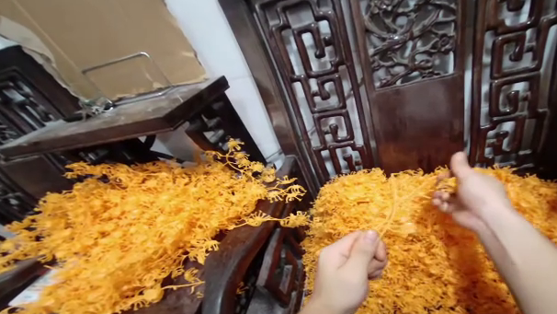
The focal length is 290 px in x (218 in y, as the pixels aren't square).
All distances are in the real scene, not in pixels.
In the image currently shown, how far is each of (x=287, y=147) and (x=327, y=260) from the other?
0.453 m

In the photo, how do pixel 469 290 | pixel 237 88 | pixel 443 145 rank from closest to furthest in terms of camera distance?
pixel 469 290
pixel 443 145
pixel 237 88

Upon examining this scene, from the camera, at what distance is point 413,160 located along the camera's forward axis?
61.5 centimetres

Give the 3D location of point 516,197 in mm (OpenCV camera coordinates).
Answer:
(398, 82, 429)

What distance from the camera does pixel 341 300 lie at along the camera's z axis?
22.5 centimetres

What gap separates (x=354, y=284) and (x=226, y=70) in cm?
64.3

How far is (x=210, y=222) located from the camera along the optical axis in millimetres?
433

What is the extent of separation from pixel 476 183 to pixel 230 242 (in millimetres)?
343

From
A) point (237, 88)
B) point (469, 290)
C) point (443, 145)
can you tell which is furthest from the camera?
point (237, 88)

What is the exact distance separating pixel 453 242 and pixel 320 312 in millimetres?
303

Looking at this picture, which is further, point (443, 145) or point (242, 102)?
point (242, 102)

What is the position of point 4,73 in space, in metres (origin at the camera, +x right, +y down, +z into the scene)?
(-0.546, -0.203, 0.748)

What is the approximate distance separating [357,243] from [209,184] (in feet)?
1.181

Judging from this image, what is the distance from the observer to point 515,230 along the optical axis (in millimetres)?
259

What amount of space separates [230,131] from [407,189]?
1.280 feet

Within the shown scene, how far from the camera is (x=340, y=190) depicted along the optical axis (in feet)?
1.829

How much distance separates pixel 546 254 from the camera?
0.229 meters

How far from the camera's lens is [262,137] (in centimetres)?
78.8

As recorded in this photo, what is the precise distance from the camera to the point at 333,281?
232 mm

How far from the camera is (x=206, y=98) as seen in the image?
543 mm

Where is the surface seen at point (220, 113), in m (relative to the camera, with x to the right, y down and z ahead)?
(-0.106, -0.101, 0.613)
